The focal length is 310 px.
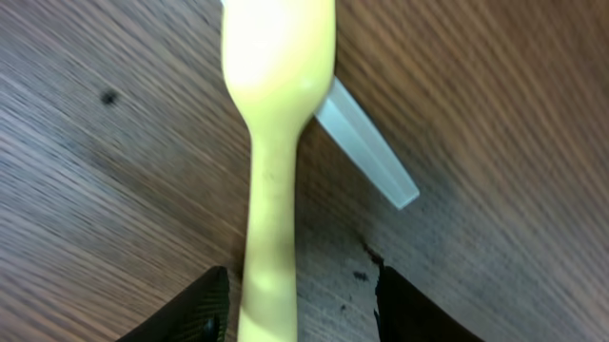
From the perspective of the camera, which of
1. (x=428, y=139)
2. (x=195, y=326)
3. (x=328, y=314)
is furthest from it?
(x=328, y=314)

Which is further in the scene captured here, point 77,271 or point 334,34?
point 77,271

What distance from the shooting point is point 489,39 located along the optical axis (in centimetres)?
8.5

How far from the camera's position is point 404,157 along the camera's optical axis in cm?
9.5

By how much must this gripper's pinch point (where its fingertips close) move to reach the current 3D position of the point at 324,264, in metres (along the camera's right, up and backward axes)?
(0.008, 0.002, -0.011)

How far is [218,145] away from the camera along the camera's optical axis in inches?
3.53

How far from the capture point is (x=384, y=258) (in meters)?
0.108

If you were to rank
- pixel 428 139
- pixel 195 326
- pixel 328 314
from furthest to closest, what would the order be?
pixel 328 314 → pixel 428 139 → pixel 195 326

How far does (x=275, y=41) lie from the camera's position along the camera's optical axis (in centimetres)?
7.1

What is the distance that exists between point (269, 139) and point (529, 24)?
0.259 ft

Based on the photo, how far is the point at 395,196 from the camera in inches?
3.88

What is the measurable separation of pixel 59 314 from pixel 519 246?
0.163 metres

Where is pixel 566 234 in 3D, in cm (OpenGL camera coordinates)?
(9.4, -2.3, -11.1)

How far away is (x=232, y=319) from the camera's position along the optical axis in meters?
0.111

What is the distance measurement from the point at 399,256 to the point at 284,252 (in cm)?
4.3

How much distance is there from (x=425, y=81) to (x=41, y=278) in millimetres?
136

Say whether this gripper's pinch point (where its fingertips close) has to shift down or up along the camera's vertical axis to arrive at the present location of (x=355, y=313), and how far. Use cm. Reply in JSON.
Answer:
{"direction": "down", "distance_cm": 2.0}

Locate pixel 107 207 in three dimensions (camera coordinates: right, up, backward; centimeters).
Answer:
(-6.0, -1.1, -9.3)

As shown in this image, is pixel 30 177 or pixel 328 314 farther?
pixel 328 314

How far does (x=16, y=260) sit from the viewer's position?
9.7 centimetres

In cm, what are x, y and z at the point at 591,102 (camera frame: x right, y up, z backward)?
(8.8, 2.1, -9.4)

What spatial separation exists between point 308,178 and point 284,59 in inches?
1.44

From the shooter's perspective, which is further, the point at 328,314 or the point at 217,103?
the point at 328,314

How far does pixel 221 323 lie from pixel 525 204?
106mm

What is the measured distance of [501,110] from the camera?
0.093m

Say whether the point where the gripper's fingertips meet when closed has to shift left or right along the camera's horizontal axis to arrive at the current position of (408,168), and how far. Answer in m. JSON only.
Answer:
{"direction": "right", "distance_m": 0.033}

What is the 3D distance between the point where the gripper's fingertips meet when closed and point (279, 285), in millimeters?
7
